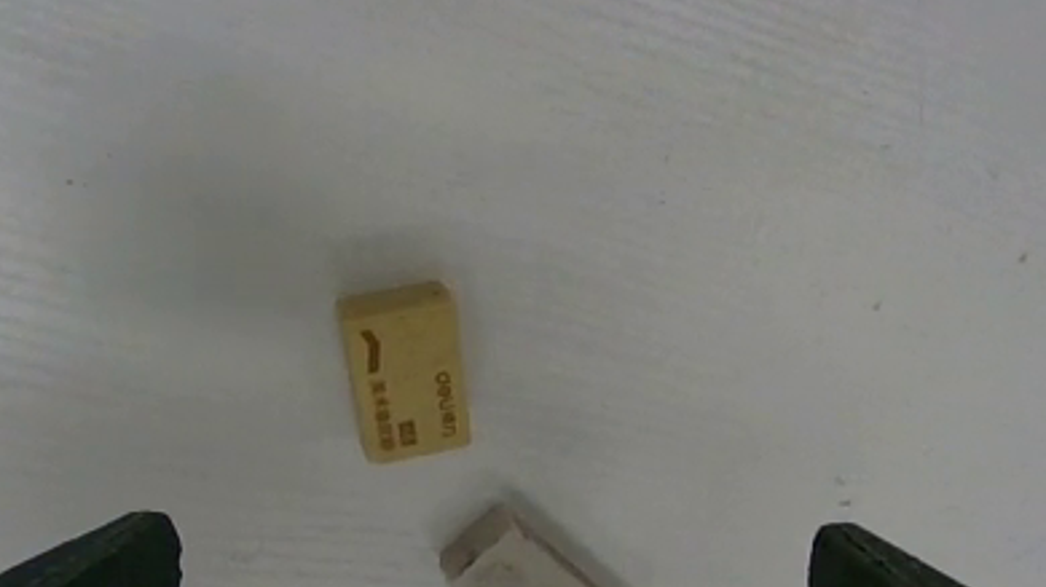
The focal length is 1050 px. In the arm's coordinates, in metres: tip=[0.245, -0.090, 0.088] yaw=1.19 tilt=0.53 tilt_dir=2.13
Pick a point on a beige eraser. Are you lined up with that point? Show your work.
Beige eraser: at (400, 371)
Going straight down, the gripper lands at: (396, 373)
Error right in the image ~ 0.001 m
Error up in the image ~ 0.000 m
Image right, in the arm's axes = (cos(yaw), sin(yaw)) = (cos(1.19), sin(1.19)) = (0.372, 0.928)
Image up, in the arm's axes = (-sin(yaw), cos(yaw)) = (-0.928, 0.372)
Move = error right * image right + error up * image up = 0.001 * (0.372, 0.928) + 0.000 * (-0.928, 0.372) = (0.000, 0.001) m
Target = tip + move = (0.245, -0.090) + (0.000, 0.001) = (0.245, -0.089) m
Distance to move = sqrt(0.000**2 + 0.001**2) = 0.001 m
Lined up (within 0.02 m)? 0.001 < 0.02, so yes
